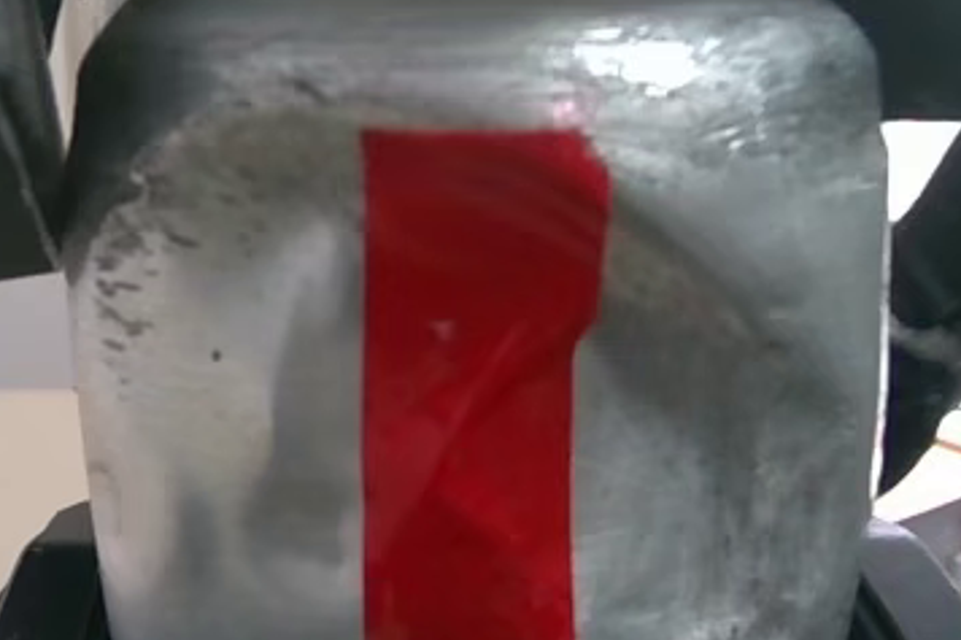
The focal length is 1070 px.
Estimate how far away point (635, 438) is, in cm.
5.7
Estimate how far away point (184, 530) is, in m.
0.06
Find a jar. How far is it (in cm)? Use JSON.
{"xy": [473, 533], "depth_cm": 5.7}
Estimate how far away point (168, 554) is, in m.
0.06
